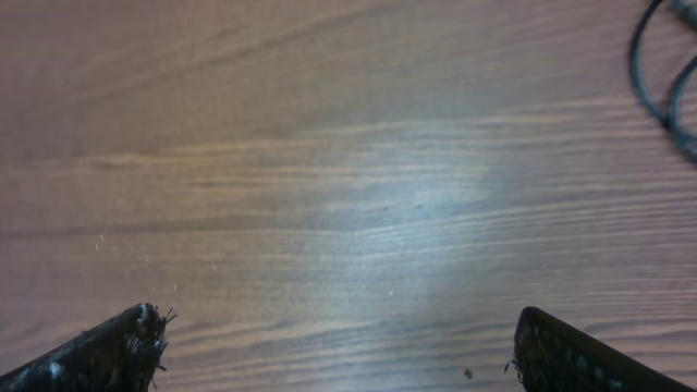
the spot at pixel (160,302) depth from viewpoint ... 32.1 cm.
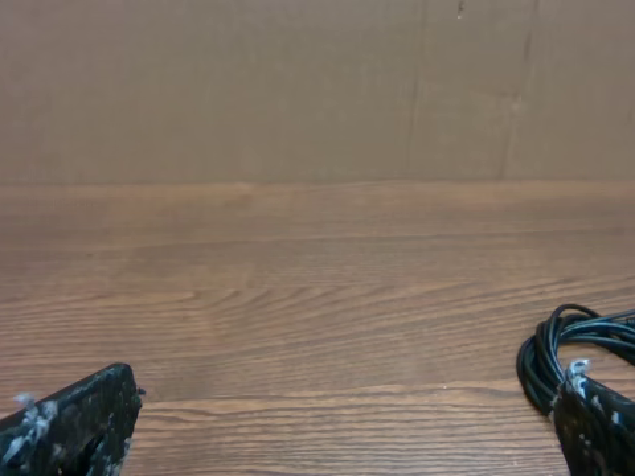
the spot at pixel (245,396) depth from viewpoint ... 29.9 cm.
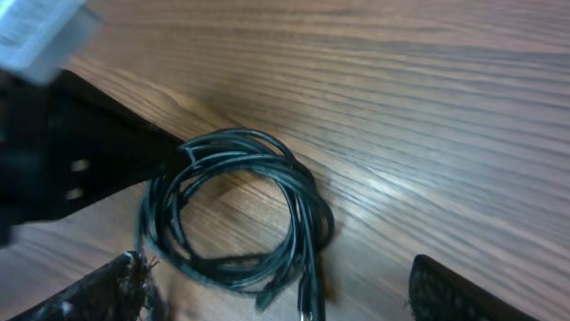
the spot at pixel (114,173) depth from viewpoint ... 17.1 cm.
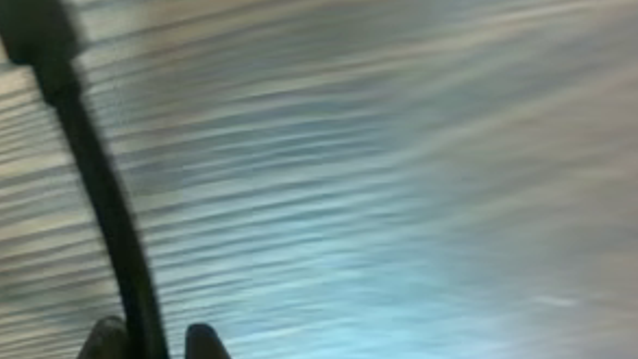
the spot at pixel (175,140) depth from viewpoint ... 17.0 cm.
